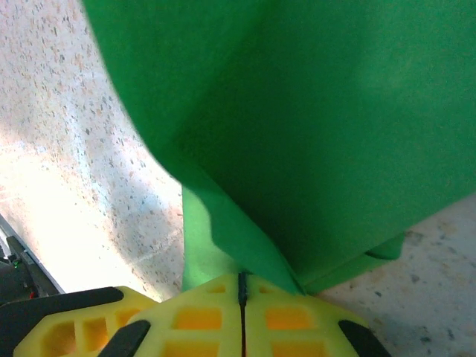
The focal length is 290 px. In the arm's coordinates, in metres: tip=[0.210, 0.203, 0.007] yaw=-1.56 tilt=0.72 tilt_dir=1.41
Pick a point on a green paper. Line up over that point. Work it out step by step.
Green paper: pixel (311, 123)
Going straight down, the gripper lands at: (246, 286)
Error right in the picture ≈ 0.022 m
Error up in the picture ≈ 0.056 m
Picture right, in the arm's axes = (cos(yaw), sin(yaw)) = (cos(-1.56), sin(-1.56)) = (0.011, -1.000)
Picture up, in the arm's axes = (-sin(yaw), cos(yaw)) = (1.000, 0.011)
Move = error right × picture right + error up × picture up = 0.022 × (0.011, -1.000) + 0.056 × (1.000, 0.011) = (0.056, -0.021) m
Target = tip + move = (0.210, 0.203) + (0.056, -0.021) = (0.266, 0.182) m
Distance to move = √(0.056² + (-0.021)²) = 0.060 m
Lined up before the move (within 0.02 m)? 0.060 ≥ 0.02, so no
